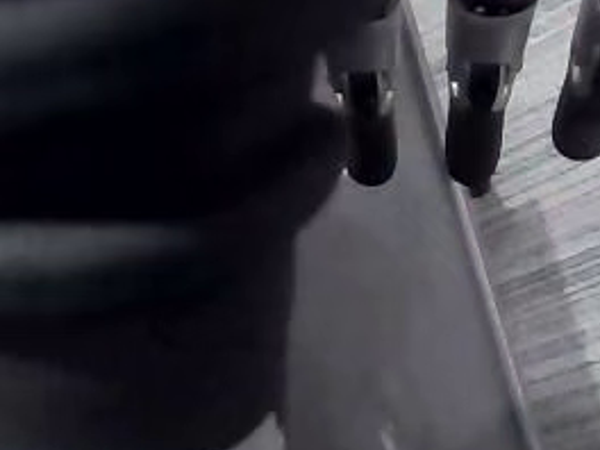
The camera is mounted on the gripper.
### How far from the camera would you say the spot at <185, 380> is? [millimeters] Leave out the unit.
59

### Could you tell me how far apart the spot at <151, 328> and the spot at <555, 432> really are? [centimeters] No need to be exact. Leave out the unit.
60

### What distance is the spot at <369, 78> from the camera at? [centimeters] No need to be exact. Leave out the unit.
15

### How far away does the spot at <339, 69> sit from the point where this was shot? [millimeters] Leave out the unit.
143

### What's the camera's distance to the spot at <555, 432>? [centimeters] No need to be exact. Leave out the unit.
57

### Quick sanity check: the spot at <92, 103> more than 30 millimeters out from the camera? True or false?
true

